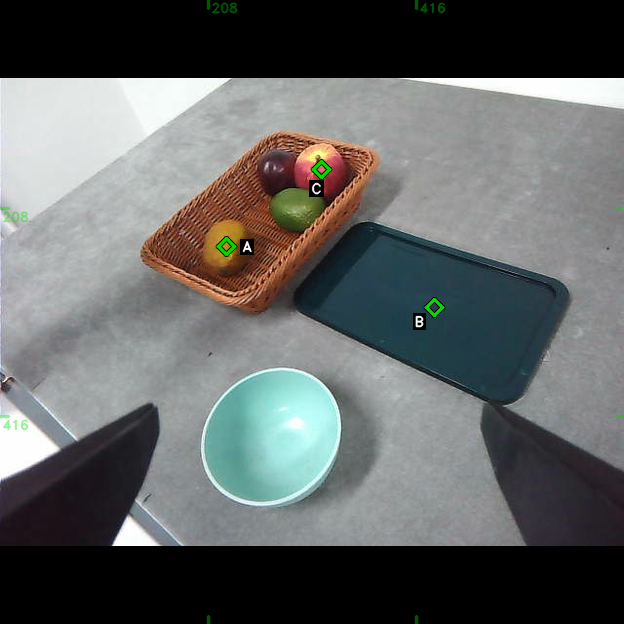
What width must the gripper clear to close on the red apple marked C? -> about 2.7 inches
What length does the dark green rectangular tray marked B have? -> about 10.5 inches
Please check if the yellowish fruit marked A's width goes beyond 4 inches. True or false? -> false
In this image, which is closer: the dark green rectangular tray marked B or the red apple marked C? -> the dark green rectangular tray
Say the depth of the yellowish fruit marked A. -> about 20.7 inches
